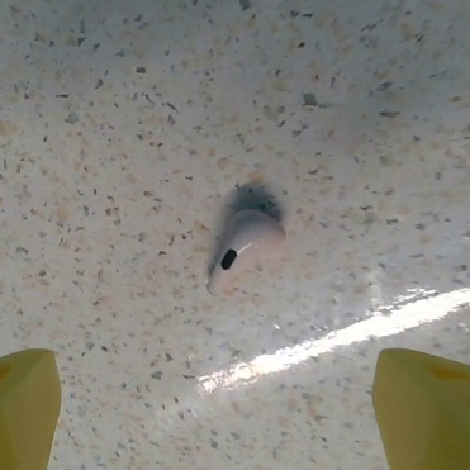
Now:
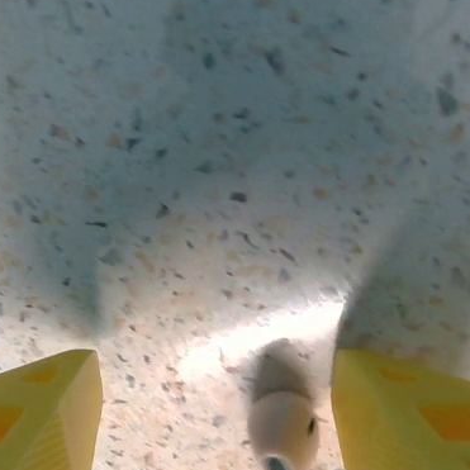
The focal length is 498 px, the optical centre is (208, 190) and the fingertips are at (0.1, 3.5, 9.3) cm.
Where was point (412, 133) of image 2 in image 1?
[229, 22]
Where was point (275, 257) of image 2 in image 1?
[164, 108]
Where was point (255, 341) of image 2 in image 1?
[159, 170]
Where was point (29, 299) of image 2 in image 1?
[23, 154]
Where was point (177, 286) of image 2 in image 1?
[111, 135]
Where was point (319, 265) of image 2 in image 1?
[190, 111]
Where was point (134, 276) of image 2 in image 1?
[85, 130]
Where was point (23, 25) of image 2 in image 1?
out of view
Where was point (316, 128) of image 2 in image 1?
[178, 23]
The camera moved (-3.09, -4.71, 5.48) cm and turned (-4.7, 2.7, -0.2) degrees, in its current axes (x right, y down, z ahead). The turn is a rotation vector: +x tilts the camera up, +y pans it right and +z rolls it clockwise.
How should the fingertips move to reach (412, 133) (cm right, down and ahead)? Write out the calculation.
Match in image 1: (229, 22)
Lens distortion: small
With the camera's turn undone = (229, 22) rotated by (4.7, -2.7, 0.2) degrees = (206, -25)
Parallax in x = 206 - 412 = -206 px
Pixels from centre = 206 - 208 = -2 px
Depth = (focal length * move right - pixels from centre * move ahead) / parallax = (498 * (-3.09) - (-2) * 5.48) / (-206) = (-1538.82 - (-10.96)) / (-206) = -1527.86 / (-206) = 7.4 cm
Right of the camera = (x - centre x) * depth / focal length = (412 - 208) * 7.4 / 498 = 3.0 cm
Down from the camera = (y - centre y) * depth / focal length = (133 - 190) * 7.4 / 498 = -0.8 cm
Offset = (right, down, depth) - fingertips = (3.0, -0.8, 7.4) - (0.1, 3.5, 9.3) = (2.9, -4.3, -1.9) cm
Is that point where the fingertips would close? no
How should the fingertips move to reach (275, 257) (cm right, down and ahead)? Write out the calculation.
Match in image 1: (164, 108)
Lens distortion: small
With the camera's turn undone = (164, 108) rotated by (4.7, -2.7, 0.2) degrees = (140, 65)
Parallax in y = 65 - 257 = -192 px
Pixels from centre = 65 - 190 = -125 px
Depth = (focal length * move down - pixels from centre * move ahead) / parallax = (498 * (-4.71) - (-125) * 5.48) / (-192) = (-2345.58 - (-685)) / (-192) = -1660.58 / (-192) = 8.6 cm
Right of the camera = (x - centre x) * depth / focal length = (275 - 208) * 8.6 / 498 = 1.2 cm
Down from the camera = (y - centre y) * depth / focal length = (257 - 190) * 8.6 / 498 = 1.2 cm
Offset = (right, down, depth) - fingertips = (1.2, 1.2, 8.6) - (0.1, 3.5, 9.3) = (1.1, -2.3, -0.7) cm
Is that point where the fingertips would close? no
